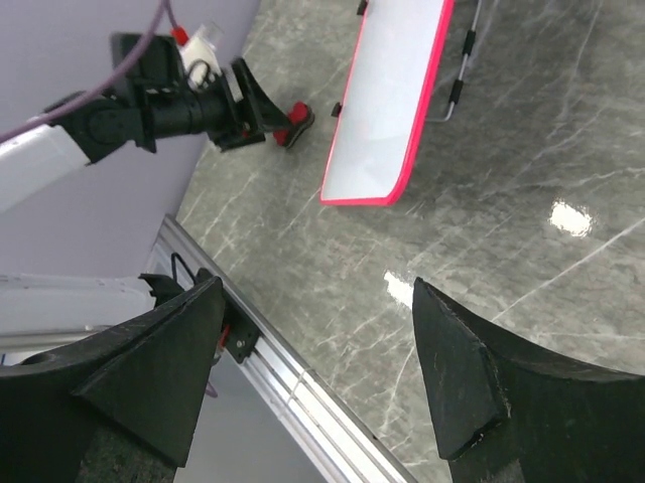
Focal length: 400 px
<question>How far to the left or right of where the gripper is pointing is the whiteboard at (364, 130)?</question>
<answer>Right: 3.6 centimeters.</answer>
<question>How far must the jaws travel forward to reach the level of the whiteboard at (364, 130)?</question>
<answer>25.2 centimeters.</answer>
